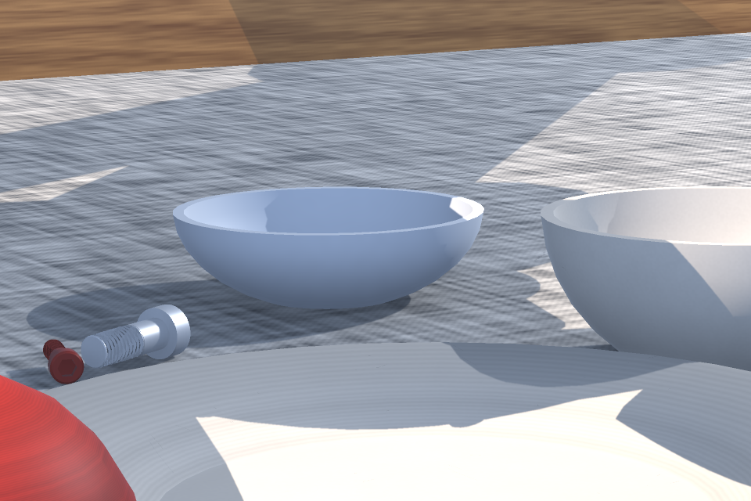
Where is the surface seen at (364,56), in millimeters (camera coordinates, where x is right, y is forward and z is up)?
(-7, 1326, 114)

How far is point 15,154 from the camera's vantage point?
2.963ft

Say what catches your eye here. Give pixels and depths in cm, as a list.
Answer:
- bolt (62,362): 50.9 cm

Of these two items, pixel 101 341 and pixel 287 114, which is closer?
pixel 101 341

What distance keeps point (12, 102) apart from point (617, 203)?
0.593 meters

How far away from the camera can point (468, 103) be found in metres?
1.076

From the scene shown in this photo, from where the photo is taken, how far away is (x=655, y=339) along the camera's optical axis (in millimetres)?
496

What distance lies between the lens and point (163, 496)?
405mm

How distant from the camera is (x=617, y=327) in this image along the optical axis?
502mm

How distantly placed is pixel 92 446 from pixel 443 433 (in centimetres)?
17.6

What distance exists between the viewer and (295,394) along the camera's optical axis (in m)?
0.453

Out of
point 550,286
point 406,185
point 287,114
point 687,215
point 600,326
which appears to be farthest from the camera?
point 287,114

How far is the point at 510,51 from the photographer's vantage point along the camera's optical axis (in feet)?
4.465

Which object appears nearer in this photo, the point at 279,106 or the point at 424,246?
the point at 424,246

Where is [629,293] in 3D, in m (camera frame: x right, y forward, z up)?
(0.056, 0.491, -0.009)

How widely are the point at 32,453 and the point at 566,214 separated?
287 millimetres

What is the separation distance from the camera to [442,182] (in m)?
0.820

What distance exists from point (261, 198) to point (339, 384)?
18.5 cm
